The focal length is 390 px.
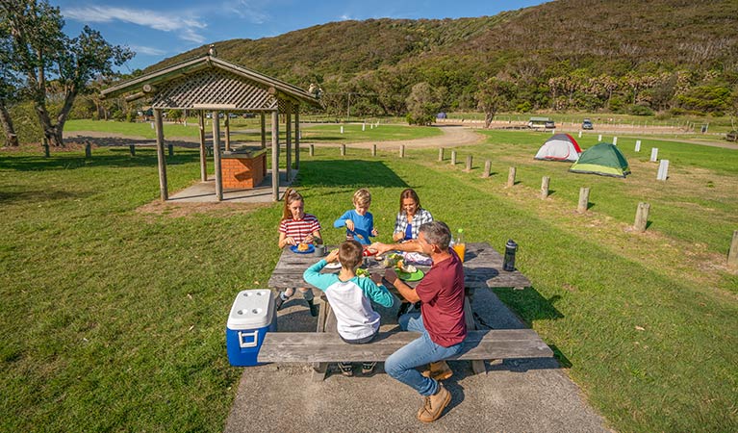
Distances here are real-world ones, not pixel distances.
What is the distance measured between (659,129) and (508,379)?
209ft

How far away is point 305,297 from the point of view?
4.95 m

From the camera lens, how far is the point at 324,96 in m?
68.5

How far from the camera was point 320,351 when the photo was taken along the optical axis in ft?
11.1

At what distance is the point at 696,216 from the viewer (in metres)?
10.8

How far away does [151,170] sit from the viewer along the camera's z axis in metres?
16.2

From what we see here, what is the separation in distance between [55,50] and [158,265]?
23.4 m

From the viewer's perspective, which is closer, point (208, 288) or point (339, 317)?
point (339, 317)

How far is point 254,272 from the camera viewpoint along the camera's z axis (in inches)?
248

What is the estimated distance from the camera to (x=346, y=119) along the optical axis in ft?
223

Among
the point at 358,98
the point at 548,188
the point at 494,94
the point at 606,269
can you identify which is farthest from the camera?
the point at 358,98

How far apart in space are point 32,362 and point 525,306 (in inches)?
227

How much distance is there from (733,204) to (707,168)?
931 cm

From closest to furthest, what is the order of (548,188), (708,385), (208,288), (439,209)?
(708,385)
(208,288)
(439,209)
(548,188)

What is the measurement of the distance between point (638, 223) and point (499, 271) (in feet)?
22.6

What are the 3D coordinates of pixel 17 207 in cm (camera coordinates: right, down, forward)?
(-881, -23, 988)

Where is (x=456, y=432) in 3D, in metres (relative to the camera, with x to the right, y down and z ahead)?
(0.72, 1.78, 3.25)

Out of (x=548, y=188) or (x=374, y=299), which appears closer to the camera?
(x=374, y=299)

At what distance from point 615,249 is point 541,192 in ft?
17.2

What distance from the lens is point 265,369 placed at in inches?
157

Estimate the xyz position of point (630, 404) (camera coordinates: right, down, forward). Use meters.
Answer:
(2.41, 1.73, 3.63)

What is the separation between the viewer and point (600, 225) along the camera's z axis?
996cm

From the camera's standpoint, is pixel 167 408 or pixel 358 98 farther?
pixel 358 98
